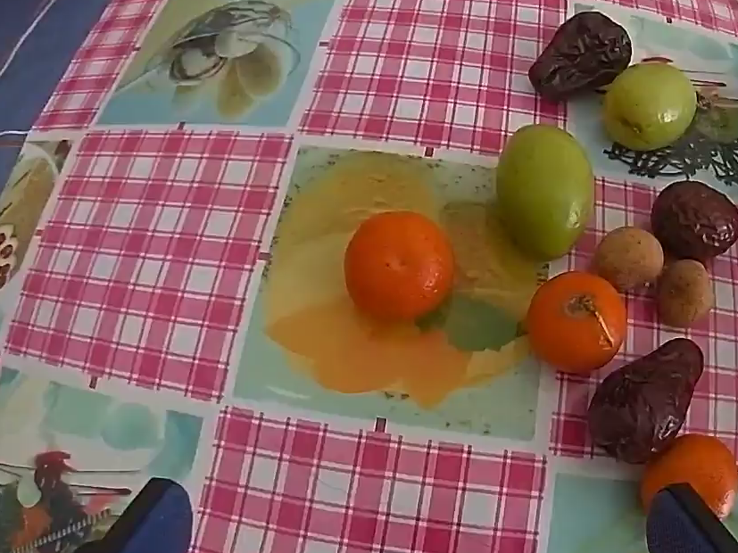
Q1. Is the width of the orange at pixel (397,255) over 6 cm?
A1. Nope

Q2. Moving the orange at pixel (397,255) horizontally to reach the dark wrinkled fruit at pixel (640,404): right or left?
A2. Right

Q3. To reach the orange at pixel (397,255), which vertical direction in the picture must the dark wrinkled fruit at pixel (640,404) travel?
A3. Up

